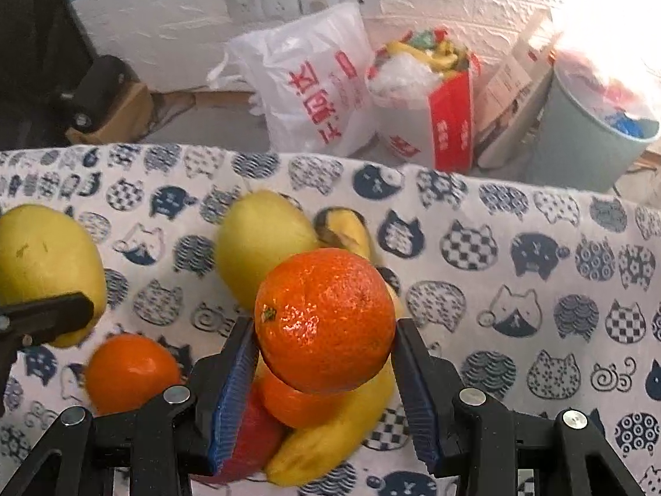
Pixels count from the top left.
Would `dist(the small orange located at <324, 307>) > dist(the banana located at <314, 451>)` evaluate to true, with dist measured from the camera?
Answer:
no
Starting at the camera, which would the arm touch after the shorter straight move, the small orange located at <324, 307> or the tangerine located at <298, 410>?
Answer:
the small orange
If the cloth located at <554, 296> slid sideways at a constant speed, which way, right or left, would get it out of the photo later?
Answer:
left
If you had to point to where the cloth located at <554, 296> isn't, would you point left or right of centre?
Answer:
left
